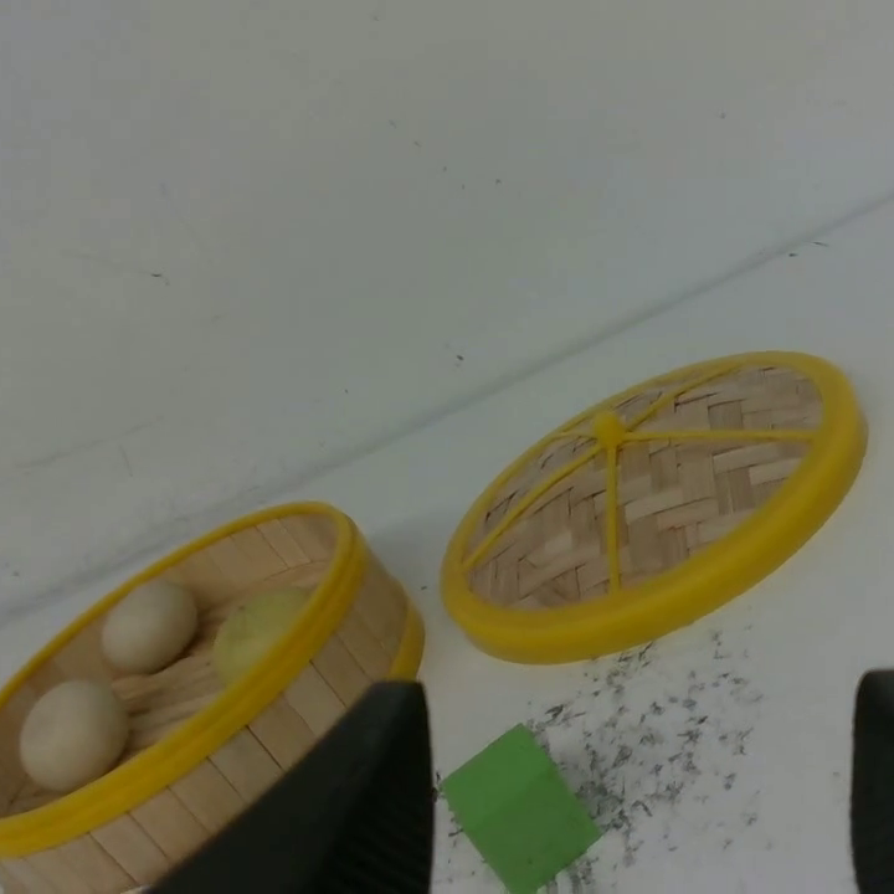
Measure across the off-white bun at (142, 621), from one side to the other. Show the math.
Real size: about 4.2 cm
Edge pixels: (121, 600), (177, 656)
Size in the image = sqrt((177 - 121)^2 + (656 - 600)^2) = 79 px
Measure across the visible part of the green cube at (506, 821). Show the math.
Real size: about 3.5 cm
Edge pixels: (475, 845), (563, 780)
Size in the image = sqrt((563 - 475)^2 + (845 - 780)^2) = 109 px
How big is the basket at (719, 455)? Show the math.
Real size: about 21.2 cm
Edge pixels: (450, 610), (859, 406)
Size in the image = sqrt((859 - 450)^2 + (610 - 406)^2) = 457 px
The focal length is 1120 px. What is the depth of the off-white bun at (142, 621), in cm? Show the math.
Distance from the camera = focal length * real size / size in the image = 1120 * 4.2 / 79 = 59.5 cm
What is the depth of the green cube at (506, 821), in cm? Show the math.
Distance from the camera = focal length * real size / size in the image = 1120 * 3.5 / 109 = 36.0 cm
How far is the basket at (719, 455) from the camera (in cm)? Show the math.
Distance from the camera = focal length * real size / size in the image = 1120 * 21.2 / 457 = 52.0 cm
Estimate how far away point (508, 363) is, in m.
0.824
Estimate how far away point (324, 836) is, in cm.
8.5
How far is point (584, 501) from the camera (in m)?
0.521
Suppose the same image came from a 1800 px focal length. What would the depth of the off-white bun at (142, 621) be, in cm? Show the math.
Distance from the camera = focal length * real size / size in the image = 1800 * 4.2 / 79 = 95.7 cm
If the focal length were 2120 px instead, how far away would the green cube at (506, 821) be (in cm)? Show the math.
Distance from the camera = focal length * real size / size in the image = 2120 * 3.5 / 109 = 68.1 cm
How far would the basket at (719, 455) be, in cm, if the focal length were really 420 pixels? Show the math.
Distance from the camera = focal length * real size / size in the image = 420 * 21.2 / 457 = 19.5 cm
